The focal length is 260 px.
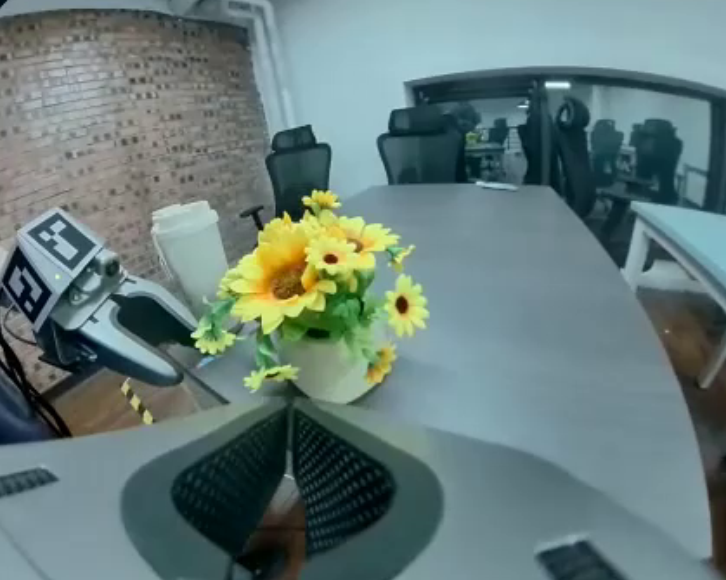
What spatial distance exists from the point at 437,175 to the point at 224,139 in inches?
65.52

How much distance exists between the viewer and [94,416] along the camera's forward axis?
2.758 feet

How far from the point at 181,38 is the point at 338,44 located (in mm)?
1227

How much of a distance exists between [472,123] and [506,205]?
4.910 feet

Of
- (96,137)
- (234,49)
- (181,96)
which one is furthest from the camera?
(234,49)

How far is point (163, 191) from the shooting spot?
53.08 inches

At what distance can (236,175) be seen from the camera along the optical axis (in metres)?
1.901

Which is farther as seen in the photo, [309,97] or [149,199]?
[309,97]

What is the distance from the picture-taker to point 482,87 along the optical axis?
1.568 m

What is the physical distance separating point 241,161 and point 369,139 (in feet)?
3.640

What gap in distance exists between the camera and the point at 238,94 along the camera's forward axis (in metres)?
1.712

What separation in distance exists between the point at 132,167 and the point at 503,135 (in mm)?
2644

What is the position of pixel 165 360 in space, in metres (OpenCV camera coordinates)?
(-0.162, 0.065, 0.177)

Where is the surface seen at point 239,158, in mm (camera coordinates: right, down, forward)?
(-1018, -1146, 1897)

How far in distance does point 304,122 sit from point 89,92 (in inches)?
65.16

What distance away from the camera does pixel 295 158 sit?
1.667 m

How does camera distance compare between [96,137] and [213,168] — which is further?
[213,168]

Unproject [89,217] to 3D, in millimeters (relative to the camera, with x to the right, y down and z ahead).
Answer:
(-1547, -401, 934)

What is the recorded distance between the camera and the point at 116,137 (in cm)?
96.1

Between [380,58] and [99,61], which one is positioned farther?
[380,58]

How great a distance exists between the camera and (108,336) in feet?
0.476

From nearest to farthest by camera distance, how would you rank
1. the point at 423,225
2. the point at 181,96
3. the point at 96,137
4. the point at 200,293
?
the point at 200,293 < the point at 423,225 < the point at 96,137 < the point at 181,96

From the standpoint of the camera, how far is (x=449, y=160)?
1541mm
